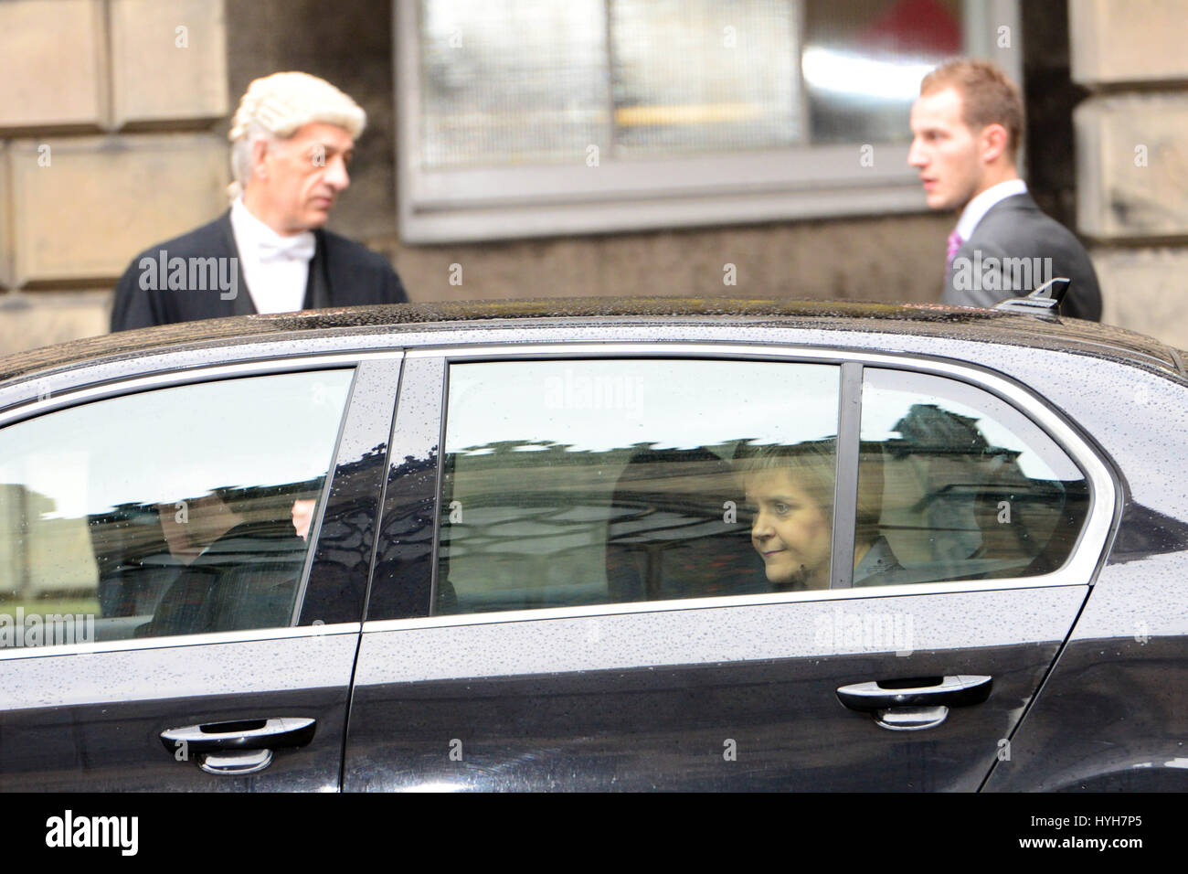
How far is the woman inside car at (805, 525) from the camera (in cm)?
454.7
